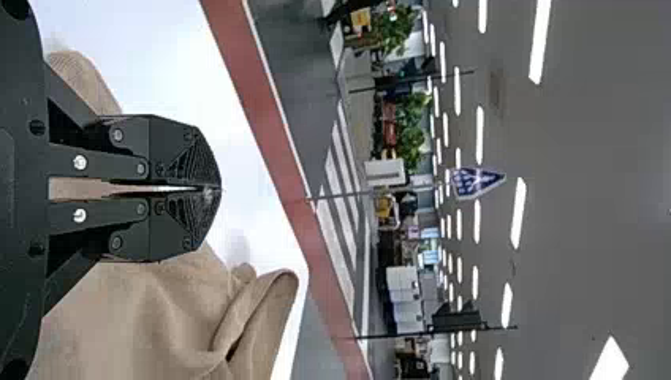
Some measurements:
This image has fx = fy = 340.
[request] Estimate the camera's range to the spot at pixel x=318, y=24. Answer in m.
[reply] 5.76 m or so.
[request] Estimate the camera's range to the spot at pixel x=318, y=91. Answer in m.
[reply] 5.14 m or so.
[request] Estimate the camera's range to the spot at pixel x=352, y=30. Answer in m.
[reply] 8.48 m or so.
[request] Estimate the camera's range to the spot at pixel x=521, y=41. Answer in m.
[reply] 4.32 m or so.
[request] Estimate the camera's range to the spot at pixel x=542, y=111. Answer in m.
[reply] 3.95 m or so.
[request] Estimate the camera's range to the spot at pixel x=489, y=238. Answer in m.
[reply] 7.26 m or so.
[request] What's the depth to the spot at pixel x=554, y=333? Answer in m.
[reply] The camera is 4.47 m from the spot at pixel x=554, y=333.
